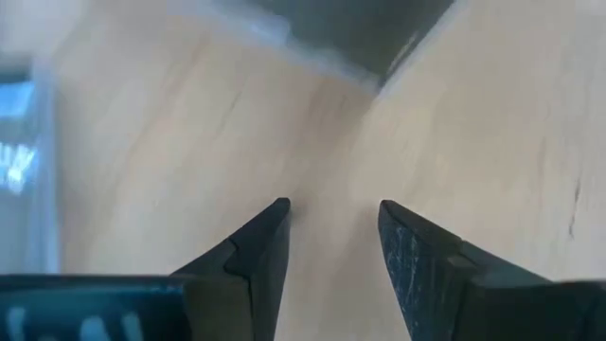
foreground pick, the point at (253, 262) vs the point at (597, 206) - the point at (253, 262)
foreground pick, the point at (429, 112) vs the point at (157, 201) - the point at (157, 201)
foreground pick, the point at (399, 307) vs the point at (447, 326) - the point at (447, 326)
real distance the point at (399, 307) to the point at (253, 262) - 5.5 centimetres
